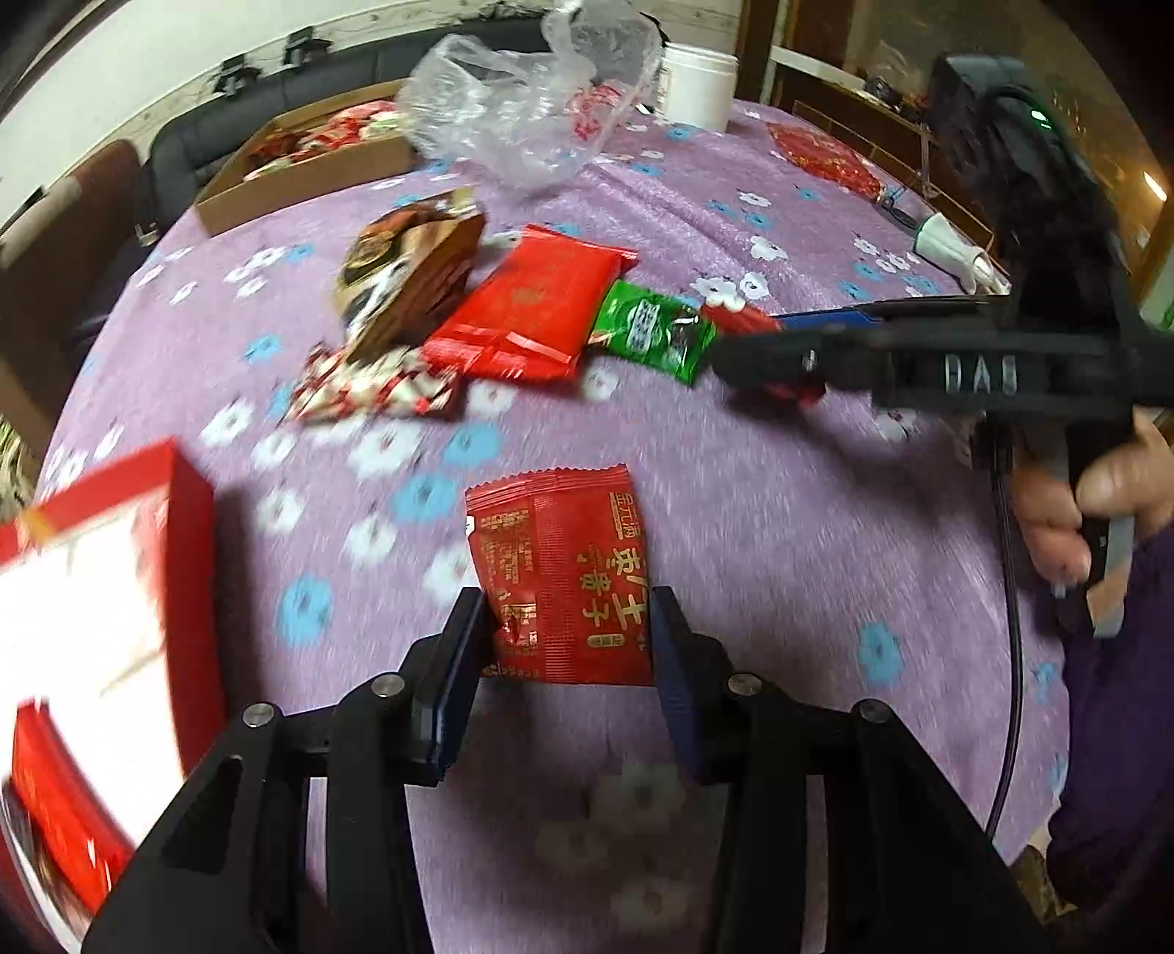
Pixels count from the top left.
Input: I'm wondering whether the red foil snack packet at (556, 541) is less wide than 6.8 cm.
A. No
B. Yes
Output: B. Yes
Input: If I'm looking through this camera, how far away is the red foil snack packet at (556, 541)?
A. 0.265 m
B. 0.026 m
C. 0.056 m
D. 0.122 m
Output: D. 0.122 m
